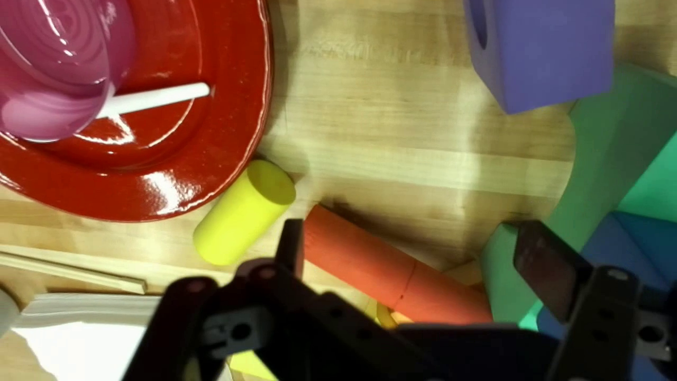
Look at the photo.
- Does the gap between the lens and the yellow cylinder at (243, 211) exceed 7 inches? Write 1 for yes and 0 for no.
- 1
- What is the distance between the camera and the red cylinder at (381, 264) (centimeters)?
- 24.9 centimeters.
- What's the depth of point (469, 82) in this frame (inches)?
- 8.7 inches.
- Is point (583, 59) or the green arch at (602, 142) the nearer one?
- Point (583, 59).
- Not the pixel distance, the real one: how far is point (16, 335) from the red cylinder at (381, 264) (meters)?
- 0.445 meters.
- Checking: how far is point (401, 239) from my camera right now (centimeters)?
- 28.5 centimeters.
